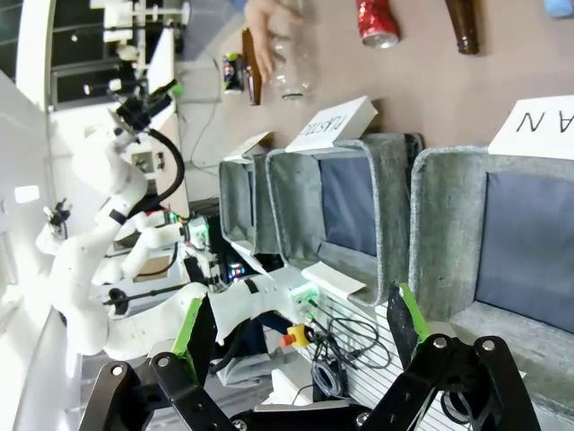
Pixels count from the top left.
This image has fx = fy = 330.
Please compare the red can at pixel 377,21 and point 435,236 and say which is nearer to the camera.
Point 435,236.
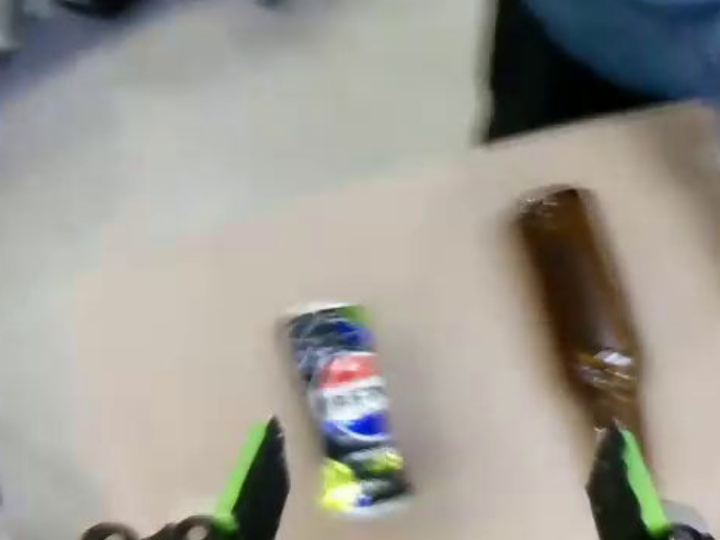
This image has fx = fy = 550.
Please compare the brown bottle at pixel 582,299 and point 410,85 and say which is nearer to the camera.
The brown bottle at pixel 582,299.
